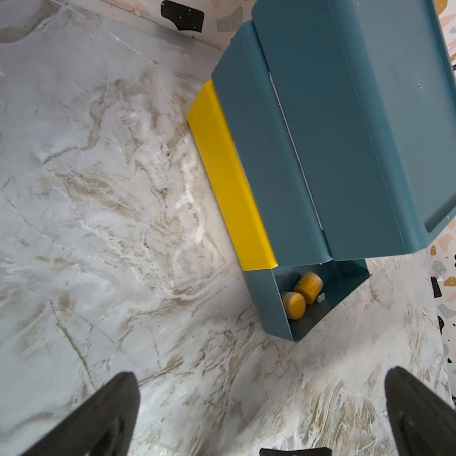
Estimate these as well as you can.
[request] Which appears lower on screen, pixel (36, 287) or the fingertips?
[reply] the fingertips
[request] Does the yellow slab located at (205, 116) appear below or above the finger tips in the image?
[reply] above
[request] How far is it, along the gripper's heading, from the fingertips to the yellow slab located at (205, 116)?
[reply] 25.0cm
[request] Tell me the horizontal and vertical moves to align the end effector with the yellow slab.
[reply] left by 6.2cm, up by 7.3cm
